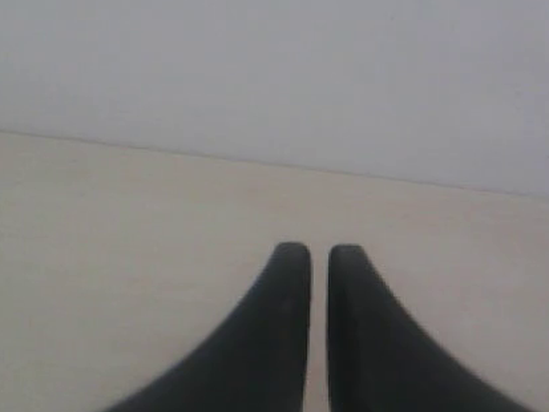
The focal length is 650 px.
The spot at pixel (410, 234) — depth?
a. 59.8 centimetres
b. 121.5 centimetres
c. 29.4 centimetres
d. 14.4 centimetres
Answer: a
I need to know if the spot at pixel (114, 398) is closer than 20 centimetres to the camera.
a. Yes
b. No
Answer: b
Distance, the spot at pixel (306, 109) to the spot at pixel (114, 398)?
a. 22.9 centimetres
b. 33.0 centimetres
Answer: b
